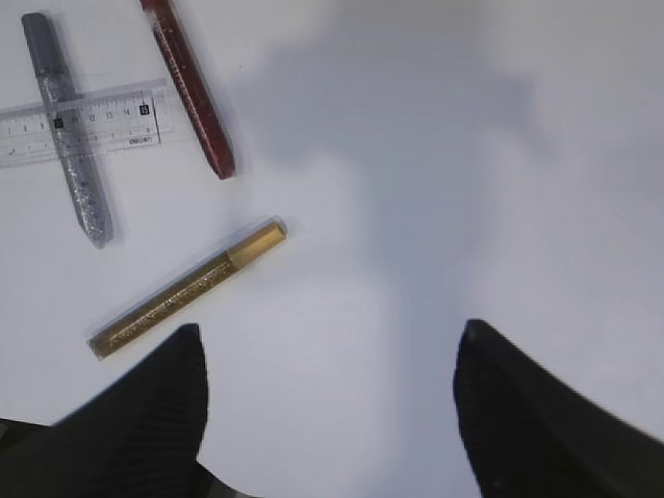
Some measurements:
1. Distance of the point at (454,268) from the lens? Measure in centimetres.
About 30 centimetres from the camera.
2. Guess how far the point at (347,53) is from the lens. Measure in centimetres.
Approximately 28 centimetres.
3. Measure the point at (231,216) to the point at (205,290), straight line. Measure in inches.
~2 inches
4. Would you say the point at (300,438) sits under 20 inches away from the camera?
yes
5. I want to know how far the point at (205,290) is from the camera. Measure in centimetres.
Its depth is about 29 centimetres.
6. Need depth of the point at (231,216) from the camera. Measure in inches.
The depth is 12 inches.
